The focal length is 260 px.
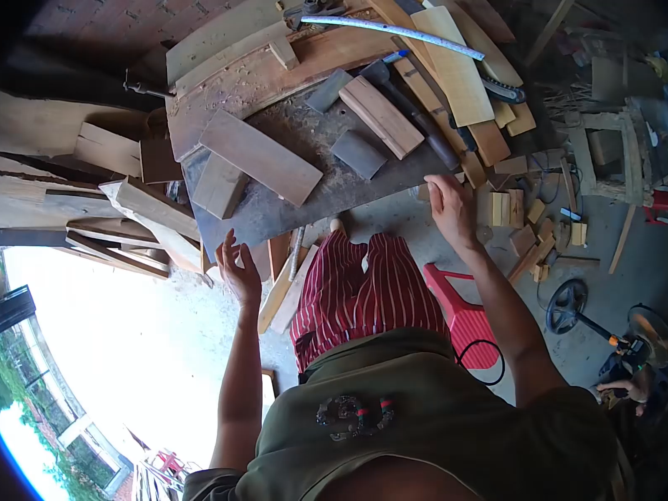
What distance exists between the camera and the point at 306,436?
0.178m

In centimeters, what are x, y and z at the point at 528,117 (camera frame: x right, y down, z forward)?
(42.2, -29.9, 38.5)

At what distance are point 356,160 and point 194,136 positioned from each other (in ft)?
1.312

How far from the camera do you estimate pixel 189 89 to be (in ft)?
1.600

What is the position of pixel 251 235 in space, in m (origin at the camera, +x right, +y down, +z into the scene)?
(-0.184, -0.033, 0.553)

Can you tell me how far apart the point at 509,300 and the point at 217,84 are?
2.453 feet

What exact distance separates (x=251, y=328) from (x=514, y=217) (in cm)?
127.2

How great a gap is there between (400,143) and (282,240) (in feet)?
3.009

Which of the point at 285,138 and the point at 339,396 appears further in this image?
the point at 285,138

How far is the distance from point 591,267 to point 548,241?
0.619 m

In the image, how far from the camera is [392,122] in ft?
1.371

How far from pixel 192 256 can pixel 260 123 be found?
2.773 feet

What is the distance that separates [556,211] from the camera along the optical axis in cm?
105.0

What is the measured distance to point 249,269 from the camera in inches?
18.20

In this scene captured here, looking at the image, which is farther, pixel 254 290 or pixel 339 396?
pixel 254 290

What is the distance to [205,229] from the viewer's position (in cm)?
57.6

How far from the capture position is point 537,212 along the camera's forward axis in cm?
104.5

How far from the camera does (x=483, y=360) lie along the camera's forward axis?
32.54 inches

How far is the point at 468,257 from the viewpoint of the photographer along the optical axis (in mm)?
362

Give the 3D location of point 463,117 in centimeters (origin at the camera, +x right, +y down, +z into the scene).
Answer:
(23.7, -25.0, 38.7)
